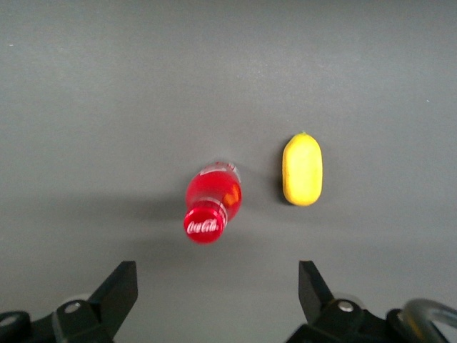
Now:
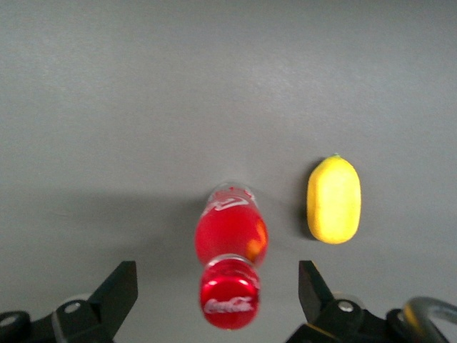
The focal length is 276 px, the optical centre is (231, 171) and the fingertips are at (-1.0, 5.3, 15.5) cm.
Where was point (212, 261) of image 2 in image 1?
[194, 202]
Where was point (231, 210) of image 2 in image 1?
[212, 174]
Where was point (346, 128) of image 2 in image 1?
[313, 109]
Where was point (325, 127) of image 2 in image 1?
[295, 110]
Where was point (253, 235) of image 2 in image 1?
[228, 191]
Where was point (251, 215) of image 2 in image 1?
[228, 178]
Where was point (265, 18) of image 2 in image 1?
[240, 21]
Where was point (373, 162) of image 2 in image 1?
[337, 137]
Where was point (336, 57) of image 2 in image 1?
[301, 50]
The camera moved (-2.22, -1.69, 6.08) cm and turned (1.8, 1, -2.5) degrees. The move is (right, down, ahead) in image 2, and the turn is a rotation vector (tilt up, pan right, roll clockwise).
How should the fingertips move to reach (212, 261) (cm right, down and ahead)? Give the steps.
Match in image 1: (194, 202)
Lens distortion: small
Without the rotation = (194, 202) rotated by (-1.8, -1, 2.5) degrees = (187, 209)
Parallax in y = 209 − 261 = -52 px
Pixels from centre = 209 − 171 = 38 px
Depth = (focal length × move down − pixels from centre × move ahead) ÷ parallax = (276 × (-1.69) − 38 × 6.08) ÷ (-52) = (-466.44 − 231.04) ÷ (-52) = -697.48 ÷ (-52) = 13.4 cm
Right of the camera = (x − centre x) × depth ÷ focal length = (212 − 231) × 13.4 ÷ 276 = -0.9 cm
Down from the camera = (y − centre y) × depth ÷ focal length = (261 − 171) × 13.4 ÷ 276 = 4.4 cm
From the fingertips = (right, down, depth) − fingertips = (-0.9, 4.4, 13.4) − (-1.0, 5.3, 15.5) = (0.1, -0.9, -2.1) cm
Is that point where the fingertips would close? maybe
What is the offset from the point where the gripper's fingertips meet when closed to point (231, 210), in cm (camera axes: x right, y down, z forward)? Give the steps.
Match in image 1: (212, 174)
Lens distortion: small
Without the rotation = (212, 174) rotated by (-1.8, -1, 2.5) degrees = (207, 182)
Parallax in y = 182 − 210 = -28 px
Pixels from centre = 182 − 171 = 11 px
Depth = (focal length × move down − pixels from centre × move ahead) ÷ parallax = (276 × (-1.69) − 11 × 6.08) ÷ (-28) = (-466.44 − 66.88) ÷ (-28) = -533.32 ÷ (-28) = 19.0 cm
Right of the camera = (x − centre x) × depth ÷ focal length = (231 − 231) × 19.0 ÷ 276 = 0.0 cm
Down from the camera = (y − centre y) × depth ÷ focal length = (210 − 171) × 19.0 ÷ 276 = 2.7 cm
From the fingertips = (right, down, depth) − fingertips = (0.0, 2.7, 19.0) − (-1.0, 5.3, 15.5) = (1.0, -2.6, 3.5) cm
Is that point where the fingertips would close? no
